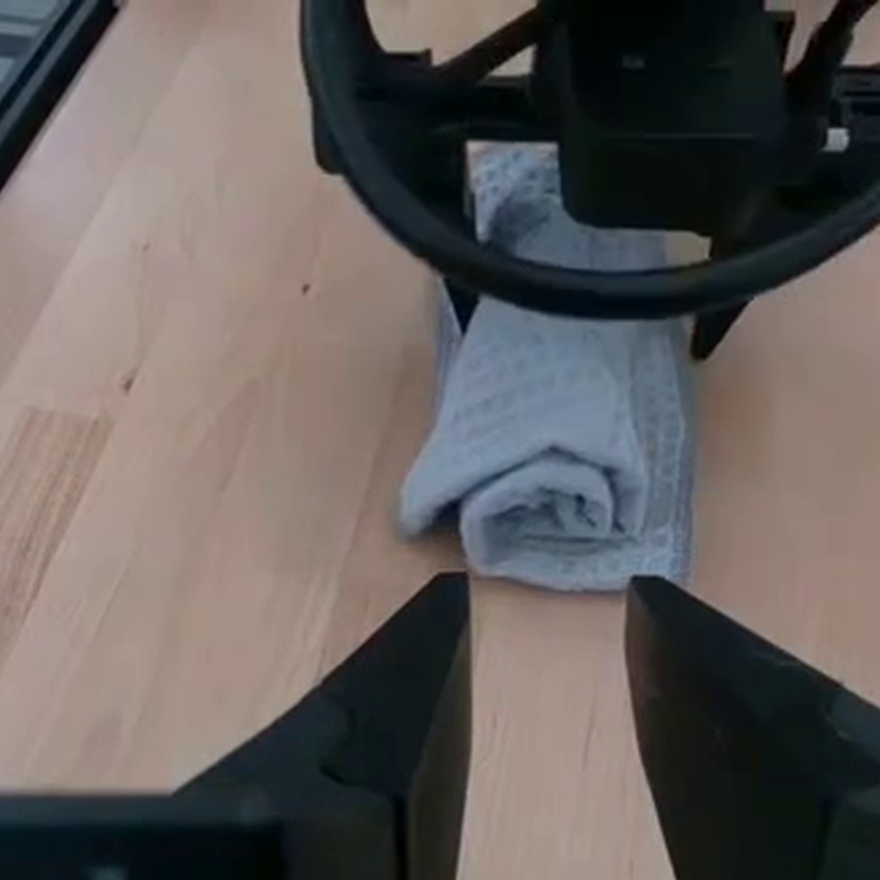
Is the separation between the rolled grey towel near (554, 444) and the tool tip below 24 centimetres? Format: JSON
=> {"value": true}
